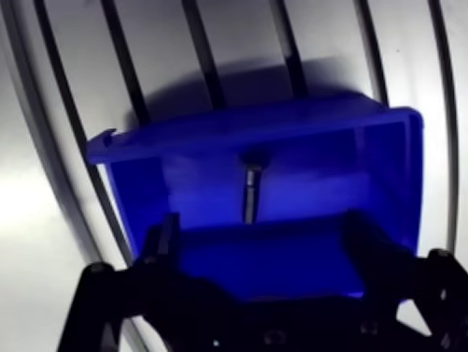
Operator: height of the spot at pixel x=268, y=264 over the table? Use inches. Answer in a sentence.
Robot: Relative to the table, the height of the spot at pixel x=268, y=264 is 1.2in.
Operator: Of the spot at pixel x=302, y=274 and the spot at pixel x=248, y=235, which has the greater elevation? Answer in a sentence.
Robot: The one that's higher is the spot at pixel x=302, y=274.
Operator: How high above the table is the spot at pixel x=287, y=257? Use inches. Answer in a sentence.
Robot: The spot at pixel x=287, y=257 is 1.0in above the table.
